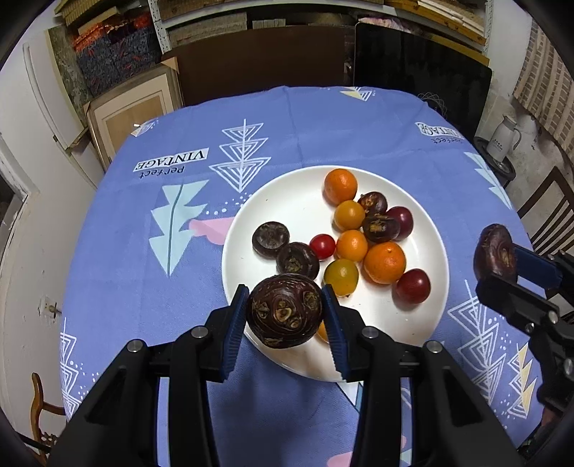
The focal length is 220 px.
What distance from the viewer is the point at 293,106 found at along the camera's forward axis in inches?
17.35

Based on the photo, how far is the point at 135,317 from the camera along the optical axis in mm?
223

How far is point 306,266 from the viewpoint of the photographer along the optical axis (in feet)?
0.695

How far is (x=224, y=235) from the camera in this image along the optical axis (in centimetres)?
27.5

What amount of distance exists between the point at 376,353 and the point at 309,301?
1.80 inches

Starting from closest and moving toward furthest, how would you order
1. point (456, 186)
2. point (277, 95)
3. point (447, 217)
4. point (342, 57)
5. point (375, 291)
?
point (375, 291) < point (447, 217) < point (456, 186) < point (277, 95) < point (342, 57)

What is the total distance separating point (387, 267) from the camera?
0.660 ft

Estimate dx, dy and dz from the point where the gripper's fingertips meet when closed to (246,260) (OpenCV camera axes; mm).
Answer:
(-41, -8, 112)

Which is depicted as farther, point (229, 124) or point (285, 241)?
point (229, 124)

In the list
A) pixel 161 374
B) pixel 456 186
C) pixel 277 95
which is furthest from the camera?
pixel 277 95

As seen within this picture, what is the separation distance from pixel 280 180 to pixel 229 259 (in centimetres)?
11.9

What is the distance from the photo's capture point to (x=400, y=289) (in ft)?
0.663

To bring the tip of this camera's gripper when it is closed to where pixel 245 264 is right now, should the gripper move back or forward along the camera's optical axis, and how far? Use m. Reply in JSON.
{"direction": "forward", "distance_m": 0.109}

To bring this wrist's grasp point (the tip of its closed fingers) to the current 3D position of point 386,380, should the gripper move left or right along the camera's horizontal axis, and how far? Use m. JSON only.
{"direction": "right", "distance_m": 0.032}

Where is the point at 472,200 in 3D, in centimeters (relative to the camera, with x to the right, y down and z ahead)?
(33.2, -6.3, 28.0)

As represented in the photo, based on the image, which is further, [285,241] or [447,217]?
[447,217]

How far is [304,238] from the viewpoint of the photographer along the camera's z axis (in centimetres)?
26.1

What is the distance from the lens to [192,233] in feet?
0.913

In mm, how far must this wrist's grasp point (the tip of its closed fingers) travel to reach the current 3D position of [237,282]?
101

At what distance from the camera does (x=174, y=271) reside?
25.6 centimetres

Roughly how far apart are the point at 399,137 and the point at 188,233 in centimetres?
41.7

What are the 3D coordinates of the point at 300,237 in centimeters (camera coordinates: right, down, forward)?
(1.9, 0.1, 26.2)

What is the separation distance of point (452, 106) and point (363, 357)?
1.503 meters

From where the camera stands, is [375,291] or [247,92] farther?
[247,92]

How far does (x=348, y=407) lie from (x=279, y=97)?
0.605 m

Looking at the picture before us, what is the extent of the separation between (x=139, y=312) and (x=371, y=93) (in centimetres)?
69.4

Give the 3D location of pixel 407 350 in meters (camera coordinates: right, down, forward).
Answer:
(0.048, 0.044, 0.068)
